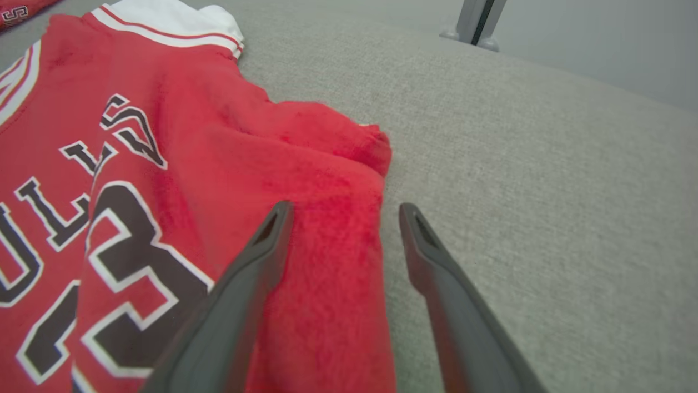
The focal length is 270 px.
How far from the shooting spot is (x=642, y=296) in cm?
11.6

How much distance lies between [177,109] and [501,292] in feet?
0.642

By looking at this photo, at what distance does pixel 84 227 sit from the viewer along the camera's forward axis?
0.415 feet

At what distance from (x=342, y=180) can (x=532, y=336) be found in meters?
0.100

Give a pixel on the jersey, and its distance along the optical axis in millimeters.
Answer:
[189, 135], 144 millimeters

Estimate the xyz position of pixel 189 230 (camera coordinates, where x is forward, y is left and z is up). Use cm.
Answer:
(12.1, 7.2, -1.5)

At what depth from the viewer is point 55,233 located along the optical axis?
4.91 inches

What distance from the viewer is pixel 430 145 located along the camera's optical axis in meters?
0.160

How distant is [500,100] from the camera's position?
189mm

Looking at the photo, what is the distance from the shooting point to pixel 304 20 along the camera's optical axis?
0.850 feet

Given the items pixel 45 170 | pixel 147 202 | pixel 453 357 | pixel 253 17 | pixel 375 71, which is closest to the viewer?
pixel 453 357

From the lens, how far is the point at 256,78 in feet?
0.632

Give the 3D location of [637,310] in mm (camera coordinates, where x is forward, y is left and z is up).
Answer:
(113, -127, -50)

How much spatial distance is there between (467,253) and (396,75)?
0.462 feet

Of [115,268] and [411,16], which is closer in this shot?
[115,268]

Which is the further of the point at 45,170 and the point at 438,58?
the point at 438,58

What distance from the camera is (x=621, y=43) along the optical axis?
0.386 meters

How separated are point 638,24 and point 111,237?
0.628m
